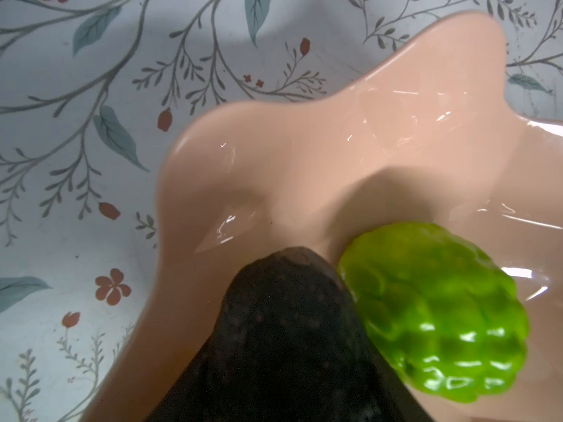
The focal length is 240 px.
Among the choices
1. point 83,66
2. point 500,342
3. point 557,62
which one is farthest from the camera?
point 557,62

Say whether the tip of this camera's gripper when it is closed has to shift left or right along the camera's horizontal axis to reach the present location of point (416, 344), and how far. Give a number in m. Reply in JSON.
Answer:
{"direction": "right", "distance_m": 0.049}

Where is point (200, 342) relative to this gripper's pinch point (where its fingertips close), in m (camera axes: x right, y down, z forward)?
(-0.034, -0.002, 0.001)

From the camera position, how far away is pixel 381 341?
95mm

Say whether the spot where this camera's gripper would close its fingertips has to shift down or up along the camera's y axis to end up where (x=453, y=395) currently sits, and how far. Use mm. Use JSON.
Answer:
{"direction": "down", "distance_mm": 17}

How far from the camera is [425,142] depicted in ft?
0.35

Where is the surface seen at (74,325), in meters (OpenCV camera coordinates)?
(-0.103, 0.053, 0.121)

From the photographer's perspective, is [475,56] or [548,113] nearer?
[475,56]

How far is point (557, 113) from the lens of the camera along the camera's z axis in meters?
0.17

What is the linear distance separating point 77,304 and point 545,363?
261 millimetres

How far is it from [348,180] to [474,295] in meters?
0.07

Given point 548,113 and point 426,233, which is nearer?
point 426,233

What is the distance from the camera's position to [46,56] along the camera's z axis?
0.357ft

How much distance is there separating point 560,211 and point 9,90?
267mm

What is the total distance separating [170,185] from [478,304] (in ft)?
0.37

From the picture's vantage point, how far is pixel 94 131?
0.12m

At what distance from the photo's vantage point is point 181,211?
0.233 feet

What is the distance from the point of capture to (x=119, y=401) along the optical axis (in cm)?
7.1

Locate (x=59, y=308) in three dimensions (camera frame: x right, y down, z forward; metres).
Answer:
(-0.109, 0.045, 0.119)

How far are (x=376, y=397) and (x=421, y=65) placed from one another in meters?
0.10

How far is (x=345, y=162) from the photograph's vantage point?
105mm

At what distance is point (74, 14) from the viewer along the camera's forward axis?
0.359ft

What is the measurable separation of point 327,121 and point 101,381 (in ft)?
0.54

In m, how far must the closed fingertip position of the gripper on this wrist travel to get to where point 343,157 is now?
0.08

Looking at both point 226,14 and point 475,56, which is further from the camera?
point 226,14

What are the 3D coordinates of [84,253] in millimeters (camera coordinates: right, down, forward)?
(-97, 19, 119)

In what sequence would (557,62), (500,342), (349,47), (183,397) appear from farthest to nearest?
1. (557,62)
2. (349,47)
3. (500,342)
4. (183,397)
